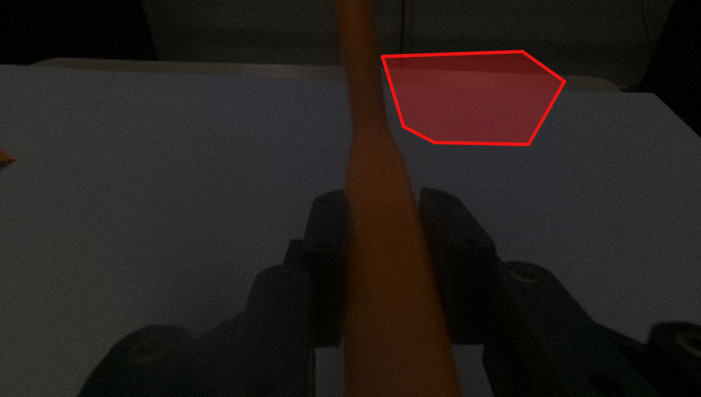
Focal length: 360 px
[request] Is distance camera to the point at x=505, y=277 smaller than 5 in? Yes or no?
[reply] Yes
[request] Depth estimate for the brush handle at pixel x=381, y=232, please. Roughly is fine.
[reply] 4 in
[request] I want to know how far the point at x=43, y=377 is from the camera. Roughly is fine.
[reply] 6 in
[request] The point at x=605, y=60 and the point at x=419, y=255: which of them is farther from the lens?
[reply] The point at x=605, y=60
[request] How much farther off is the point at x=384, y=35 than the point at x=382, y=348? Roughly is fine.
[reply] 51 in
